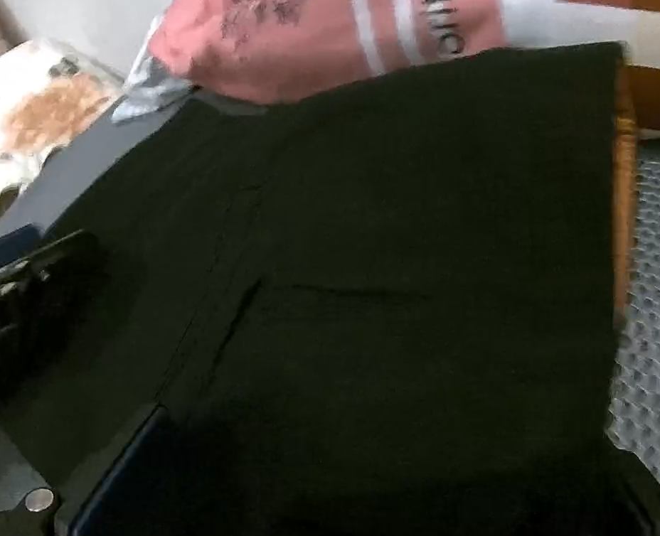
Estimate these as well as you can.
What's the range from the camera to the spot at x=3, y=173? The depth is 495 mm.
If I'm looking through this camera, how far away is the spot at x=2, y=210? That's 482 mm.
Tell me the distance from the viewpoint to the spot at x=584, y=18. That's 155 mm.
